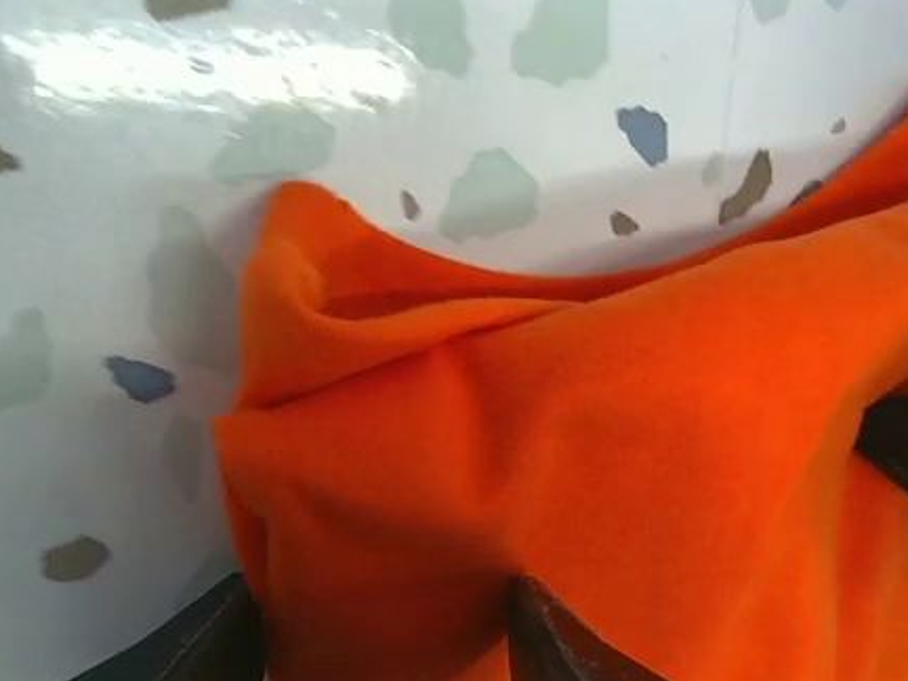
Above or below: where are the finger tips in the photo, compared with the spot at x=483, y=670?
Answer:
In the photo, the finger tips are above the spot at x=483, y=670.
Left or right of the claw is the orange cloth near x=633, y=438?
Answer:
I'd say right.
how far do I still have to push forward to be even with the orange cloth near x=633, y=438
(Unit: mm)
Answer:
18 mm ahead.
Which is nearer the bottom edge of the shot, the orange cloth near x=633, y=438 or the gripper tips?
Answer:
The gripper tips are nearer the bottom of the shot than the orange cloth near x=633, y=438.
